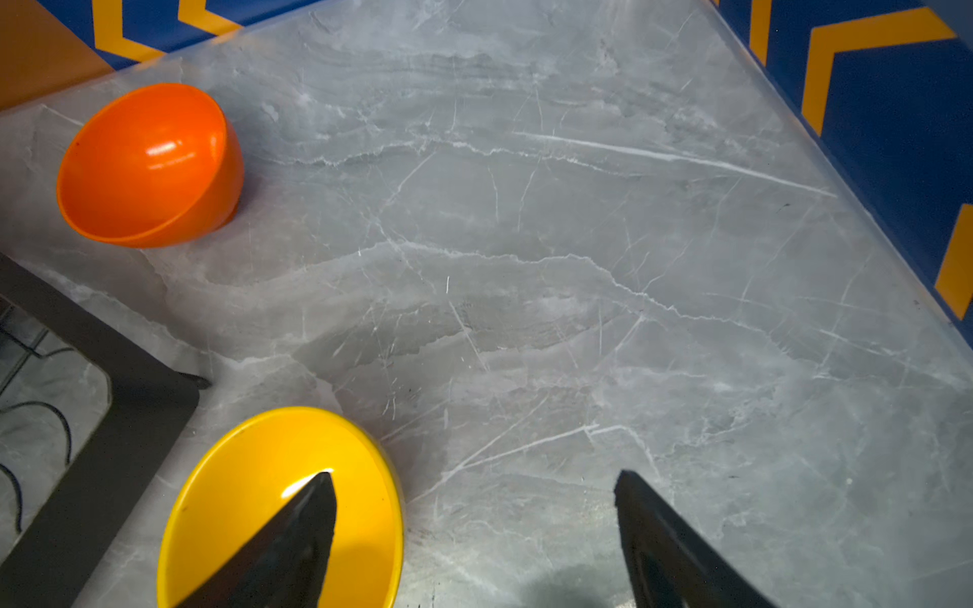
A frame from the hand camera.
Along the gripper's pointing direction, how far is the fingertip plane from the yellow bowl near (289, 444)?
about 0.07 m
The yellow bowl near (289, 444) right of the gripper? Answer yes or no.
no
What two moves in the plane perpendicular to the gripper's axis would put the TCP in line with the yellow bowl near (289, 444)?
left 0.10 m, down 0.06 m
